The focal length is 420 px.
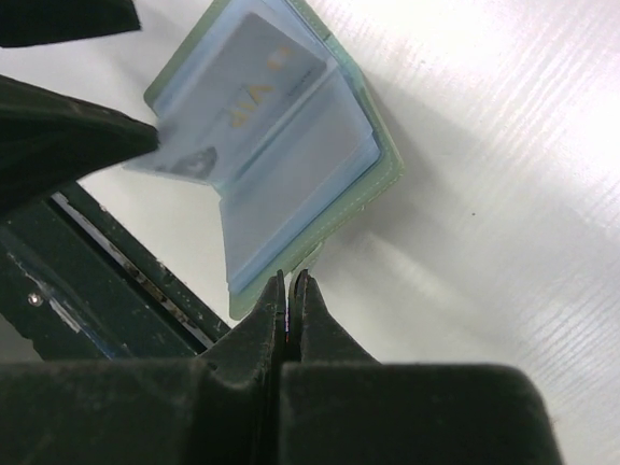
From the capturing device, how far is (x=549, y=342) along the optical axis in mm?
185

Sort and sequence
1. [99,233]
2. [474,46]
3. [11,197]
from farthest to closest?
[99,233]
[474,46]
[11,197]

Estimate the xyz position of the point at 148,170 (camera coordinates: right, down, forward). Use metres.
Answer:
(-0.073, -0.028, 0.190)

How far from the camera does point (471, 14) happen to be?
17.2 cm

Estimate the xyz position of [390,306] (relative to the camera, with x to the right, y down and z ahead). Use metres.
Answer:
(0.040, 0.037, 0.213)

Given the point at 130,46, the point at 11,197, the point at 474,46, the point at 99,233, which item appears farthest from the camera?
the point at 99,233

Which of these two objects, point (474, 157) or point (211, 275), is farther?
point (211, 275)

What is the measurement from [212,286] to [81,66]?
0.541ft

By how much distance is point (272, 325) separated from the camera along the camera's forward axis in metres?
0.099

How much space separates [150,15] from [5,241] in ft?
0.742

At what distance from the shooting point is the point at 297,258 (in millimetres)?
160

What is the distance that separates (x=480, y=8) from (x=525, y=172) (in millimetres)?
70

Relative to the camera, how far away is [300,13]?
7.85 inches

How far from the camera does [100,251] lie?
302 millimetres

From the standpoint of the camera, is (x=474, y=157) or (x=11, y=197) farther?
(x=474, y=157)

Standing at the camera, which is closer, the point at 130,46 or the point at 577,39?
the point at 577,39

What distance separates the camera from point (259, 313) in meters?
0.107

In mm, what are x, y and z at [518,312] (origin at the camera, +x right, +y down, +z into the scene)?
(94, 36, 188)

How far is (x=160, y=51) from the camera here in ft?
0.788

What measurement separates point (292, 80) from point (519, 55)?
3.69 inches

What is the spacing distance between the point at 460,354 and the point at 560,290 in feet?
0.179

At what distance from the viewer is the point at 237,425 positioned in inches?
1.96

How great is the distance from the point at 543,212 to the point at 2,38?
0.240 metres
